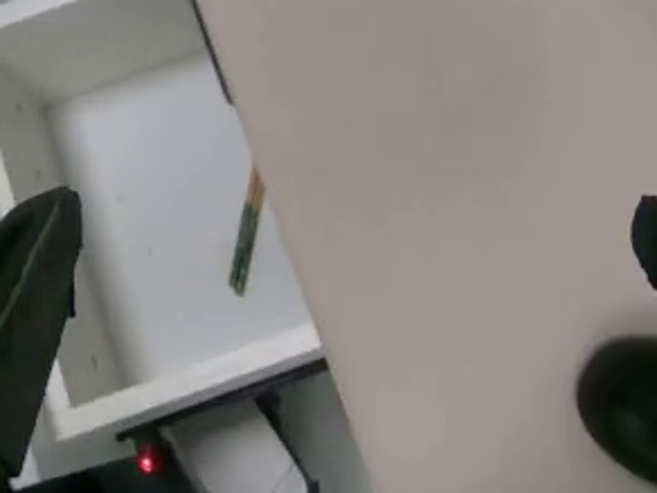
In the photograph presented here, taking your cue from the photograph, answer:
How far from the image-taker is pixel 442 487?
210 mm

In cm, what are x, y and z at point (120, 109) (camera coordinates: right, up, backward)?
(-19.4, 12.8, -67.3)

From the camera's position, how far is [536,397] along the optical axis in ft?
0.711

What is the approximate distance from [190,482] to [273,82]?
607mm

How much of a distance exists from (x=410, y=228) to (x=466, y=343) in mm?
38

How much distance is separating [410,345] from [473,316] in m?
0.021

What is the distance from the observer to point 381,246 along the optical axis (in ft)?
0.732

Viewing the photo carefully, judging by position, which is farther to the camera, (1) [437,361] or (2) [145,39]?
(2) [145,39]

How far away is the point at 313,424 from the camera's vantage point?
919mm

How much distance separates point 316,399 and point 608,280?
729mm

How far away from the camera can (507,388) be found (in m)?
0.217

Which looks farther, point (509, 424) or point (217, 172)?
point (217, 172)

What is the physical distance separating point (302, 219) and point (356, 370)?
48 mm

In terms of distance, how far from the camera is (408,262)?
0.223 m

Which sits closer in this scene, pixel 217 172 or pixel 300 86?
pixel 300 86

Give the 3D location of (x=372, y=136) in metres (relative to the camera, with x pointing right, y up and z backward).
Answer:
(0.014, 0.035, -0.230)

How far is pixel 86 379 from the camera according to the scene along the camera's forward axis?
54.1 cm

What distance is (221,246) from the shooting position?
25.57 inches

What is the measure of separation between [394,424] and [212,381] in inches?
12.01

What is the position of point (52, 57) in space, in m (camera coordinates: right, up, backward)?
(-0.232, 0.160, -0.604)

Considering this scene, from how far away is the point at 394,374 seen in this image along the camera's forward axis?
216 millimetres
